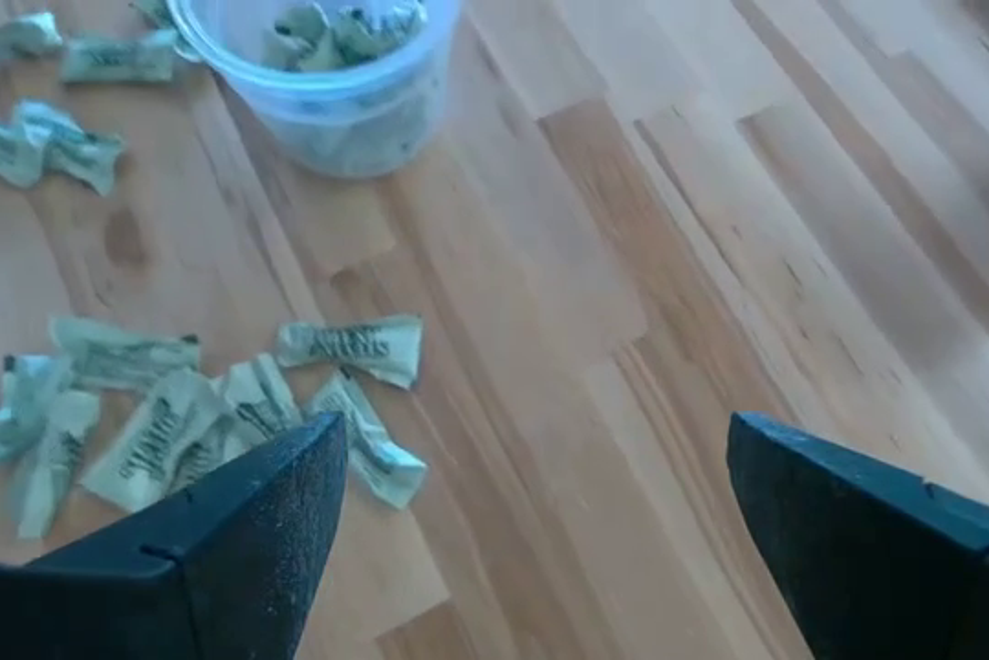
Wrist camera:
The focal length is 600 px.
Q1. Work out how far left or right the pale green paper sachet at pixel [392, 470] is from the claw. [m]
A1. left 0.050 m

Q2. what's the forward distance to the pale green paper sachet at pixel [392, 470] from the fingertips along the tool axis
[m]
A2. approximately 0.108 m

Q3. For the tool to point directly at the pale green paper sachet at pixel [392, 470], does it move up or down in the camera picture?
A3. down

